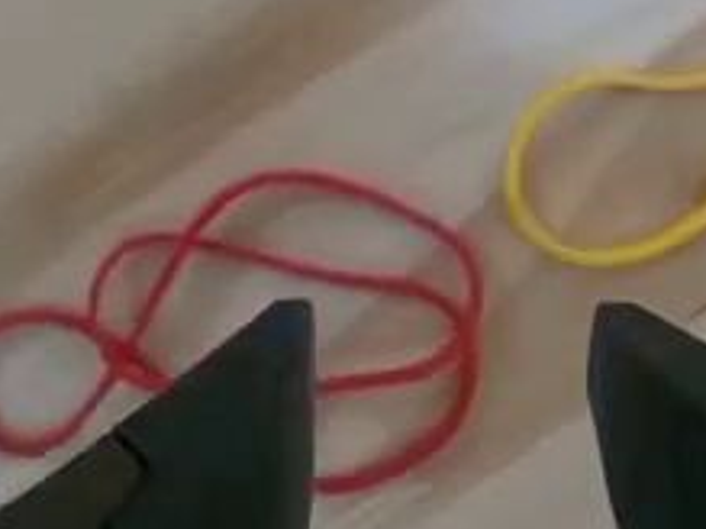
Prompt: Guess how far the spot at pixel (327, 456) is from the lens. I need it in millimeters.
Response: approx. 195 millimeters

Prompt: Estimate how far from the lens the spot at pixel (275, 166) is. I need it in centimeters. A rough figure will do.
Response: approx. 18 centimeters

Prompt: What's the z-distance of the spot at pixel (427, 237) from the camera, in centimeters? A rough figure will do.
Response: approx. 18 centimeters

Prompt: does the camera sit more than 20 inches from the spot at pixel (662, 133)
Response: no

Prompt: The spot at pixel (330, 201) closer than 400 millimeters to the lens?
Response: yes

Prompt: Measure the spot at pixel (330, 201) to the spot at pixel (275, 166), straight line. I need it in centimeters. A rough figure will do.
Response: approx. 1 centimeter

